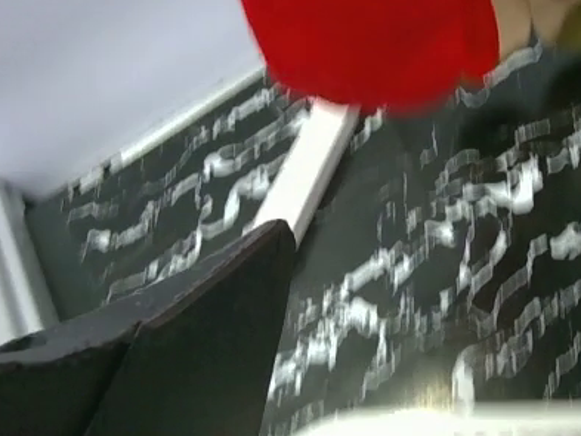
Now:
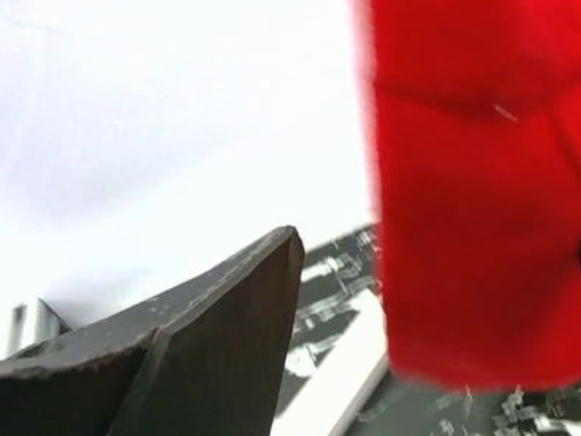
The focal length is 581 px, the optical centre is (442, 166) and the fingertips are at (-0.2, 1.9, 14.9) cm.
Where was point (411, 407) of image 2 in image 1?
[360, 197]
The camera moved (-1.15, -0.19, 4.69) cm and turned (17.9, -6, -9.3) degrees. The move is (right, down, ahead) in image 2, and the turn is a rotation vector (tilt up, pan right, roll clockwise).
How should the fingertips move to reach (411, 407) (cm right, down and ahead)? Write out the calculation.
Same point in image 1: (360, 197)
Lens distortion: small
With the camera's turn undone = (360, 197) rotated by (-17.9, 6, 9.3) degrees = (399, 377)
Disparity in y = 377 - 407 = -30 px
Pixels from centre = 377 - 166 = 211 px
Depth = (focal length · move down - pixels from centre · move ahead) / disparity = (581 · (-0.19) - 211 · 4.69) / (-30) = (-110.39 - 989.59) / (-30) = -1099.98 / (-30) = 36.7 cm
Right of the camera = (x - centre x) · depth / focal length = (411 - 442) · 36.7 / 581 = -2.0 cm
Down from the camera = (y - centre y) · depth / focal length = (407 - 166) · 36.7 / 581 = 15.2 cm
From the fingertips = (right, down, depth) - fingertips = (-2.0, 15.2, 36.7) - (-0.2, 1.9, 14.9) = (-1.8, 13.3, 21.8) cm
Is that point where the fingertips would close? no
